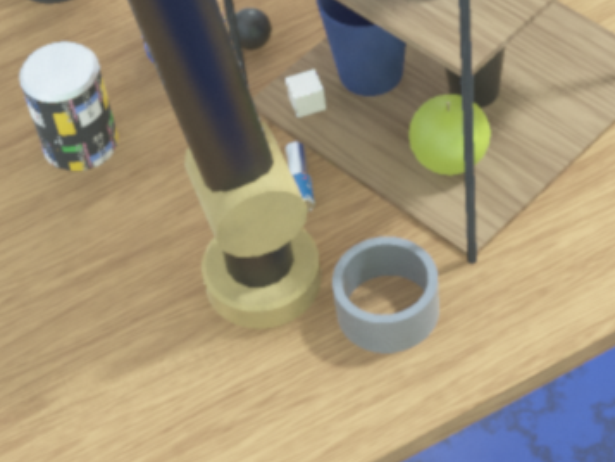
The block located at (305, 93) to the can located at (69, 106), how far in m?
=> roughly 0.23 m
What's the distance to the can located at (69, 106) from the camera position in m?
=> roughly 1.60 m
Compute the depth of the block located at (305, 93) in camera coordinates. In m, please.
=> roughly 1.67 m
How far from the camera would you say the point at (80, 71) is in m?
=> roughly 1.61 m
